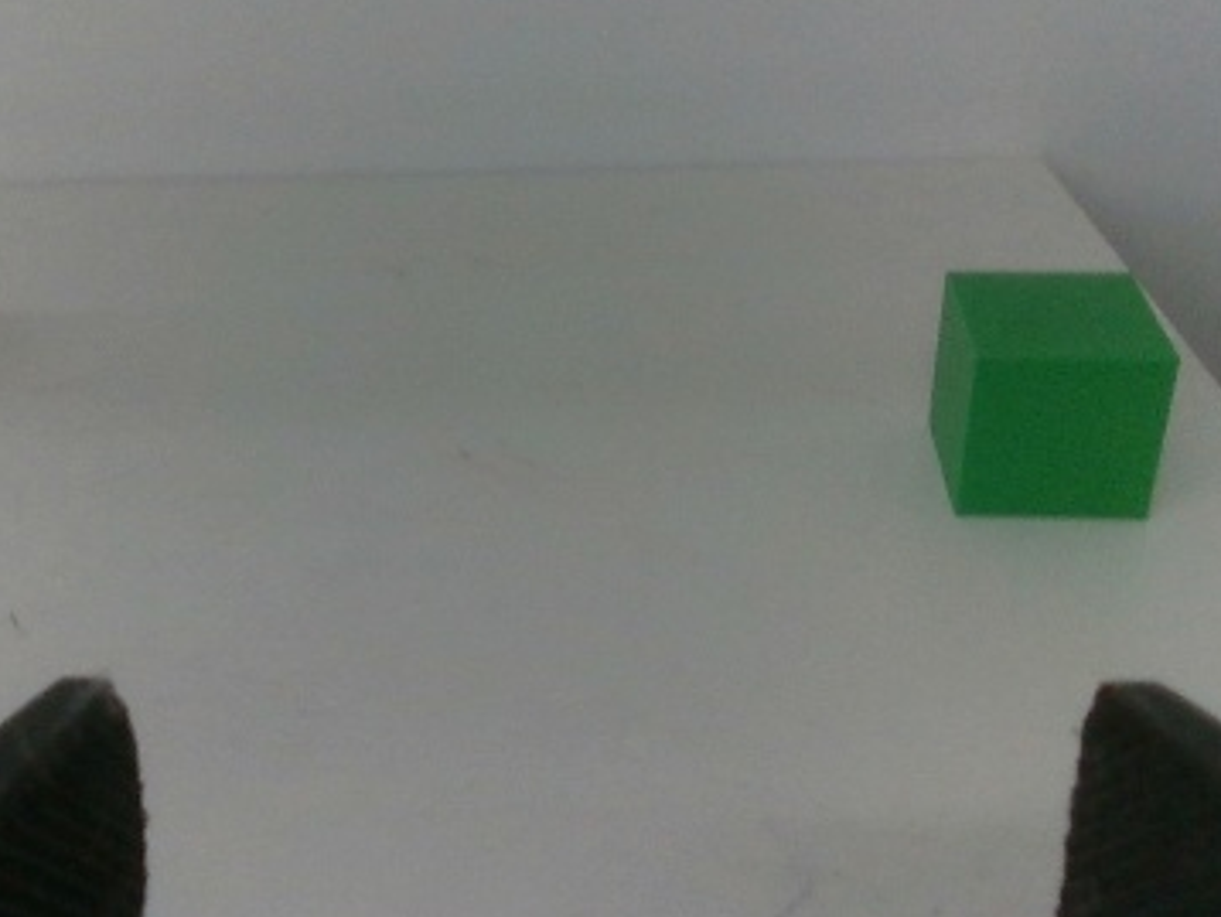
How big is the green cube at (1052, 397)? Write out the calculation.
Real span ≈ 6.8 cm
Opposite edges: (1050, 515), (1056, 273)
Span in pixels = √((1056 - 1050)² + (515 - 273)²) = 242 px
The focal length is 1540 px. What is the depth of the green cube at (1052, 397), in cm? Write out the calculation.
Depth = focal length × real span / span in pixels = 1540 × 6.8 / 242 = 43.3 cm
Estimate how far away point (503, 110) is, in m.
0.628
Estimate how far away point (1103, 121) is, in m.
0.628
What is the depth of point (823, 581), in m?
0.398
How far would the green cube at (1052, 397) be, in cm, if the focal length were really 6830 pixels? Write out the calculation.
Depth = focal length × real span / span in pixels = 6830 × 6.8 / 242 = 191.9 cm
